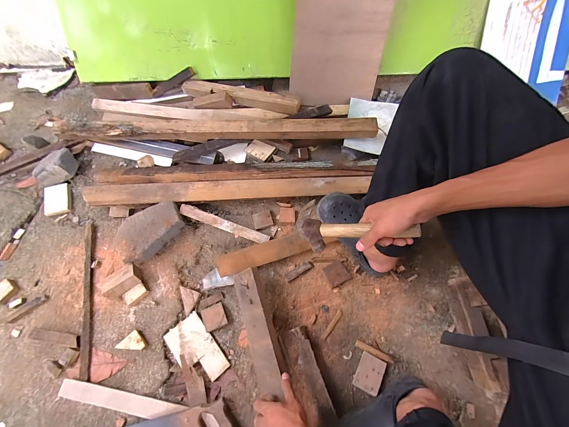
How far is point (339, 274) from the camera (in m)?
0.72
